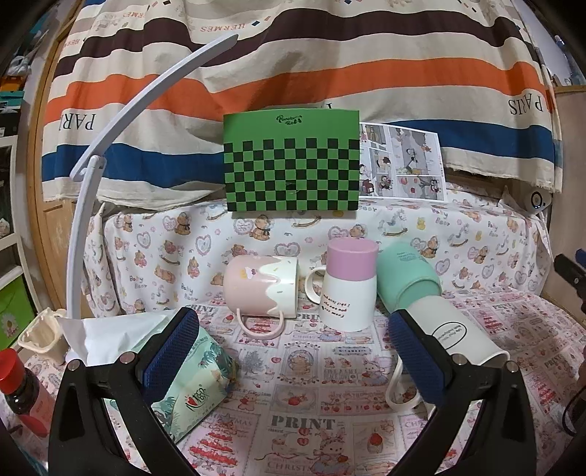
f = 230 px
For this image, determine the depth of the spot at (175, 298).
approximately 36.4 cm
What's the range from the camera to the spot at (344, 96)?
approximately 37.0 cm
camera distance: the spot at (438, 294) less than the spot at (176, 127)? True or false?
true
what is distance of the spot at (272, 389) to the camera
approximately 18.4 cm
